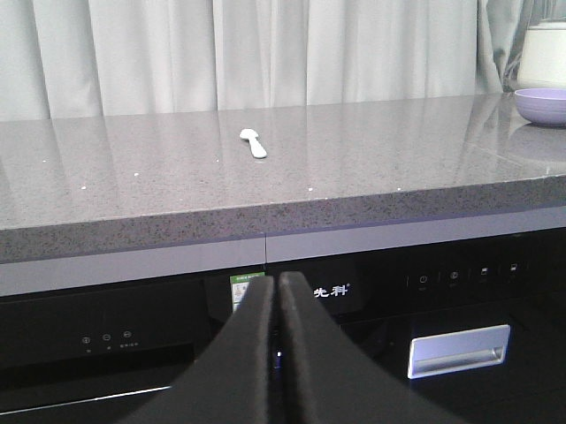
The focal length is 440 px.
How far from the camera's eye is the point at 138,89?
1.067 metres

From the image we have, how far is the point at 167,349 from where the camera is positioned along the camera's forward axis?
58.4 cm

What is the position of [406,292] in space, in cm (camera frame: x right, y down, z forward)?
(18.7, 14.0, 62.6)

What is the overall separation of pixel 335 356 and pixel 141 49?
3.543 ft

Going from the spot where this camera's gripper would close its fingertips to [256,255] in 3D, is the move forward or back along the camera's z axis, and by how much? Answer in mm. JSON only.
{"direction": "forward", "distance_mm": 439}

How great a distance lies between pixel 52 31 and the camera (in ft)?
3.229

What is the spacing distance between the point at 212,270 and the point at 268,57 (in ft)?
2.283

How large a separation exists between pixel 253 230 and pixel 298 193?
7.4cm

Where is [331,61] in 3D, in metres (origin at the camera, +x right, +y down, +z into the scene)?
(0.144, -0.333, 1.109)

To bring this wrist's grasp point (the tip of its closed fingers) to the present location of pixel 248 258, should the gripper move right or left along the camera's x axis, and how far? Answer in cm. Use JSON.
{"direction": "left", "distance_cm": 3.3}

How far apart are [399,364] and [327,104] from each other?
682 mm

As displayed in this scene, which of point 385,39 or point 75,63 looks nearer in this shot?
point 75,63

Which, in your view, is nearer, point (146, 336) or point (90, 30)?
point (146, 336)

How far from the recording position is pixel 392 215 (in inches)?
22.01

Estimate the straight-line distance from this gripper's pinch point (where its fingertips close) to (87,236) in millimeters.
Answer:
434

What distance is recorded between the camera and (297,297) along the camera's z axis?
0.104m

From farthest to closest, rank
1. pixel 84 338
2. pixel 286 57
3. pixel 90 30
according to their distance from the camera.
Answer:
1. pixel 286 57
2. pixel 90 30
3. pixel 84 338

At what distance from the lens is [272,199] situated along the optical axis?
0.535m

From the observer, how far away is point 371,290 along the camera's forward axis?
61.4 centimetres

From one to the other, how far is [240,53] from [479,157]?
0.632 m

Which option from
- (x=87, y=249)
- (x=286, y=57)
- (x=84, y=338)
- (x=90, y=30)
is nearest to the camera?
(x=87, y=249)

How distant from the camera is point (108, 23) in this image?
99.9 centimetres

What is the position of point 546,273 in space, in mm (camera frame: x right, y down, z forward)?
(405, 118, 661)

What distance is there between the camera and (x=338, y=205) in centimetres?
54.0

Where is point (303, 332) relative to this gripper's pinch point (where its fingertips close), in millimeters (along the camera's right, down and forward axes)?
(6, -2, -32)

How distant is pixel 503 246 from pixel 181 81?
0.787 m

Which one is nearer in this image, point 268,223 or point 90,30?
point 268,223
